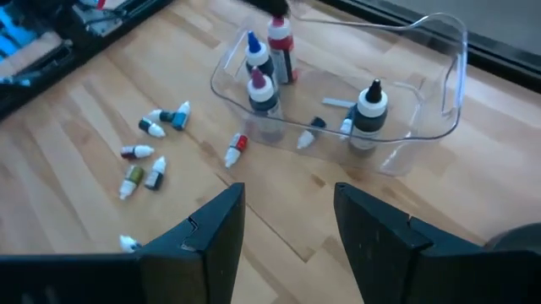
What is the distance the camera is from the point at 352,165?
350 mm

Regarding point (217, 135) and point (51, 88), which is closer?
point (217, 135)

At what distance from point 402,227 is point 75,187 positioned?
465 millimetres

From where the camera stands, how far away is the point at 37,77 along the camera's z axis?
0.51 meters

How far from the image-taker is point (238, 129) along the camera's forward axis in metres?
0.41

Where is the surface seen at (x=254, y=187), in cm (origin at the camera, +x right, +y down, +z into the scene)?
(-1.9, 4.6, 35.7)

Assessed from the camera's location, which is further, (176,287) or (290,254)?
(290,254)

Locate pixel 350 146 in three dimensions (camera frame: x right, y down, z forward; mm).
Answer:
(106, -7, 361)

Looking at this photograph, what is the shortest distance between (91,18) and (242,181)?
47.4 cm

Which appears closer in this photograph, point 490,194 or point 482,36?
point 490,194

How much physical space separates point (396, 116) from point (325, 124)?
97 millimetres

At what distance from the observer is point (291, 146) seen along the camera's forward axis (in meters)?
0.38

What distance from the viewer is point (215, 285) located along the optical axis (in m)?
0.07

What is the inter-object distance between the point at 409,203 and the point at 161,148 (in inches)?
13.48

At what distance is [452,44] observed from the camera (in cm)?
40.2

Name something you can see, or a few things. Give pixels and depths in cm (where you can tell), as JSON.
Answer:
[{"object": "clear plastic tub", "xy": [439, 84]}, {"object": "dark cap", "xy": [374, 91], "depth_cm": 26.3}, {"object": "red cap", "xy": [235, 149], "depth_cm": 37.2}]

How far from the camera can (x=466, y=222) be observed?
296 mm

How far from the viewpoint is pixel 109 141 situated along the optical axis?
1.431ft
